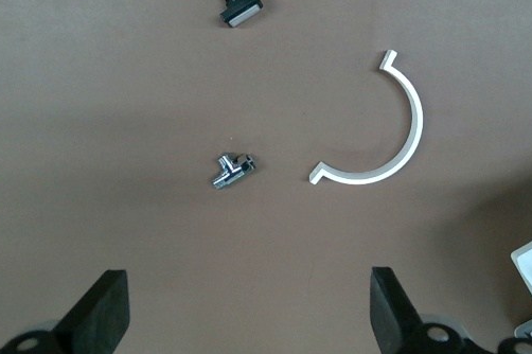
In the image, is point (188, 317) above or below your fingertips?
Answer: Below
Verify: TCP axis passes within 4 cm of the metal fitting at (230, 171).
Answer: No
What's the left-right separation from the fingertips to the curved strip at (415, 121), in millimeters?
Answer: Right 183 mm
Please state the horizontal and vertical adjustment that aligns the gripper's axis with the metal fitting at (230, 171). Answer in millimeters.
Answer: Left 51 mm, then down 33 mm
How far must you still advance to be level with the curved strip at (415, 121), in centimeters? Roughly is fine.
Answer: ~35 cm
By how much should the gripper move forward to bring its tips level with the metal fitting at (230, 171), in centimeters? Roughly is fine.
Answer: ~36 cm
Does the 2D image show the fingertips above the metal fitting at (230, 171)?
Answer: No
